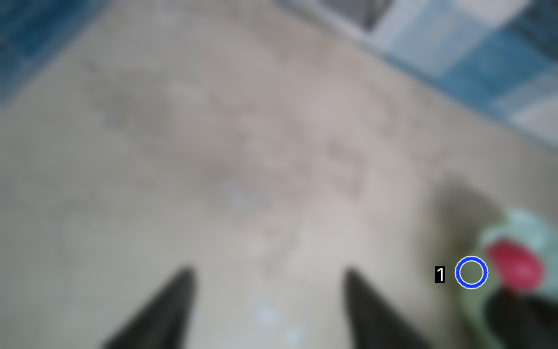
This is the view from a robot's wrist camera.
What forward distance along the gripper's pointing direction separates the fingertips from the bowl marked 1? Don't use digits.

ninety-seven millimetres

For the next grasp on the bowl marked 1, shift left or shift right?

right

